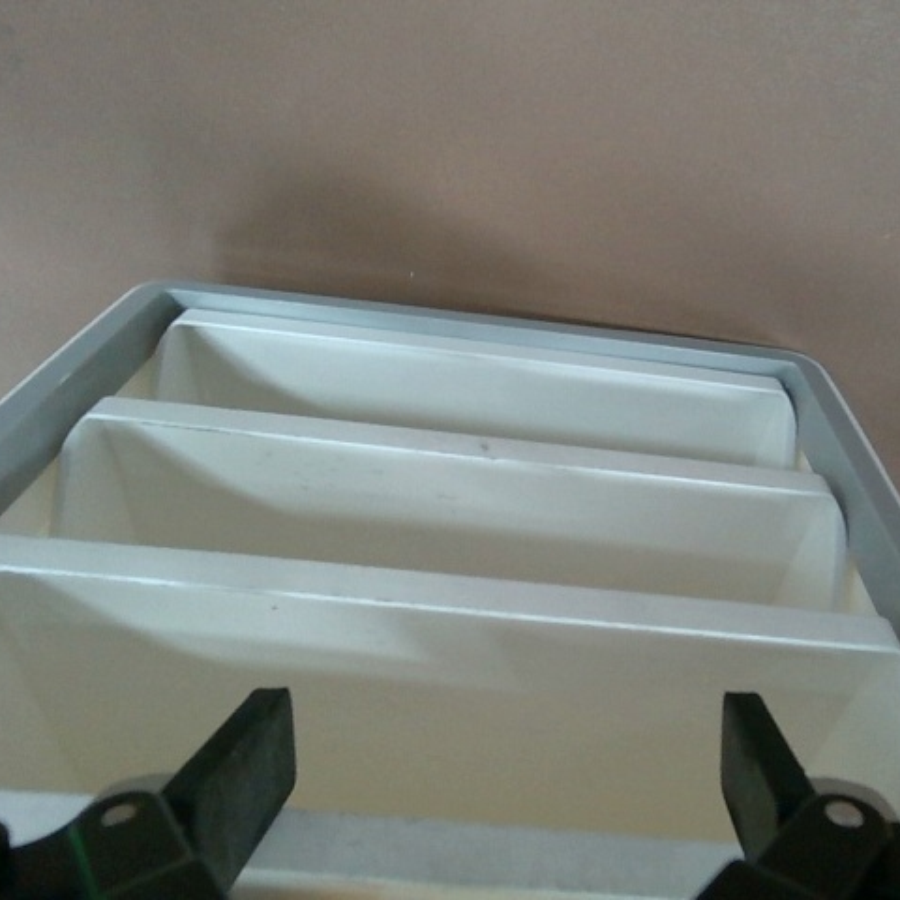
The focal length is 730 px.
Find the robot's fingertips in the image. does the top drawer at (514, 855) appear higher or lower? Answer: lower
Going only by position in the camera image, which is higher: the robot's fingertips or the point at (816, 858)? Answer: the robot's fingertips
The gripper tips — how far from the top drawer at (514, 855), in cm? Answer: 2.7 cm
